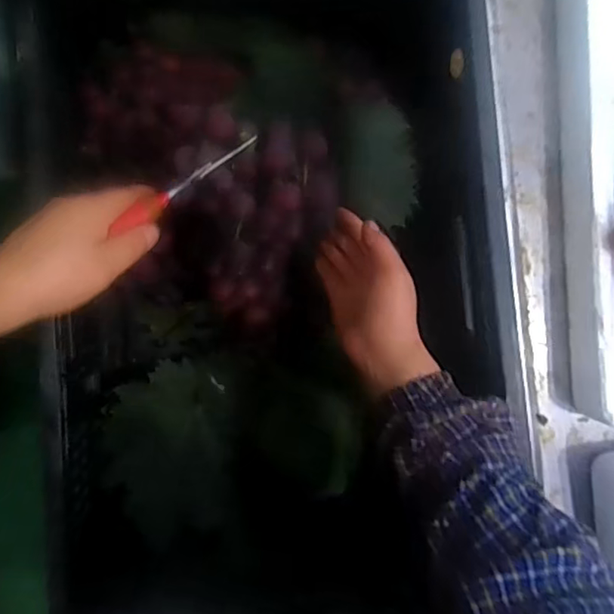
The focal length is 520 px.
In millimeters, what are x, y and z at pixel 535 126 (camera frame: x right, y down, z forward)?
(188, -161, 487)

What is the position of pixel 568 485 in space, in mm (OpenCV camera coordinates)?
(206, 143, 513)

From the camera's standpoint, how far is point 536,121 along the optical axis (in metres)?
0.487

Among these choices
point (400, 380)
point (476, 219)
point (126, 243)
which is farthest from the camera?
point (476, 219)

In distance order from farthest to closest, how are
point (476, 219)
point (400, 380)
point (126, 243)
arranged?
point (476, 219)
point (400, 380)
point (126, 243)

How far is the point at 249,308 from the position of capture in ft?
1.645

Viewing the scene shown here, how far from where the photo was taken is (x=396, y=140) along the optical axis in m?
0.491

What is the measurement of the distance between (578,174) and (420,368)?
205 millimetres

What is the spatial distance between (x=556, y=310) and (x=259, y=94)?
13.11 inches

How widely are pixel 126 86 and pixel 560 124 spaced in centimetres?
39.5

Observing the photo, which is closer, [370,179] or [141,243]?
[141,243]

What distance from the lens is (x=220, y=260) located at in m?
0.455

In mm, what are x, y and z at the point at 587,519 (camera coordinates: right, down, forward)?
(217, 167, 509)

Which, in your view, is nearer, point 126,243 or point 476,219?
point 126,243

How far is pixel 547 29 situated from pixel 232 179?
308 mm

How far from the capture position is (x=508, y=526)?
380mm

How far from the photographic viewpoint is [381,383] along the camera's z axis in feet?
1.418

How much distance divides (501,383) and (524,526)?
0.403 ft

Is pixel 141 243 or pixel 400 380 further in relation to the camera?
pixel 400 380

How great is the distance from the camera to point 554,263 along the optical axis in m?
0.497

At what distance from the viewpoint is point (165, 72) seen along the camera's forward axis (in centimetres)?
49.0

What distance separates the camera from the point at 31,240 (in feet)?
0.960

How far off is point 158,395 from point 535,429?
35.7 cm
